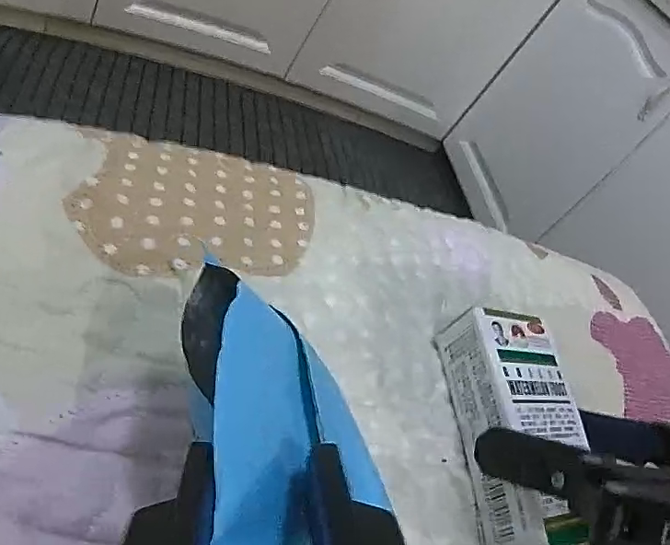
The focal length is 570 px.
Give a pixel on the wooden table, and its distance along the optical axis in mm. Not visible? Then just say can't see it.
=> can't see it
